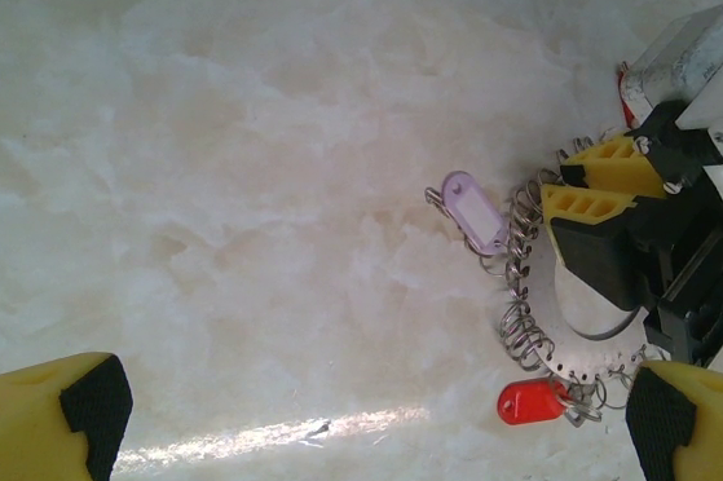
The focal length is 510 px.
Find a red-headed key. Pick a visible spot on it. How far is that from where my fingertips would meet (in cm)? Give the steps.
Where the fingertips would meet: pixel (377, 382), depth ≈ 9.4 cm
Red-headed key: pixel (527, 402), depth ≈ 28.4 cm
Forward = object depth - fingertip depth = 28.4 - 9.4 = 19.0 cm
Right of the fingertips ≈ 8.6 cm
Down from the fingertips ≈ 8.1 cm
Straight-line distance = sqrt(forward^2 + right^2 + down^2) = sqrt(19.0^2 + 8.6^2 + 8.1^2) = 22.4 cm
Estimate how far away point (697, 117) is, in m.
0.14
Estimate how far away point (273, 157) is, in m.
0.22
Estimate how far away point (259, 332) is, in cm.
22.0
